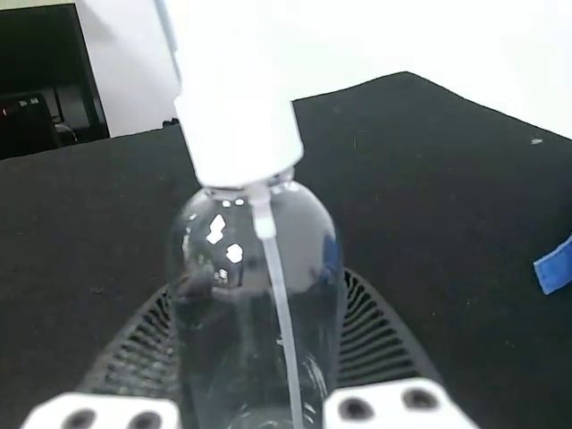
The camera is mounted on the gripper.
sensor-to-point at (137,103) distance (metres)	1.34
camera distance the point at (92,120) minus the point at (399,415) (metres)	1.27
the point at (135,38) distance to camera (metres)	1.23
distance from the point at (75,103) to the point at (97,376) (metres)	1.41
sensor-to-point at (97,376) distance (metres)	0.08
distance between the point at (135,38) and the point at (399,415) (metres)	1.36
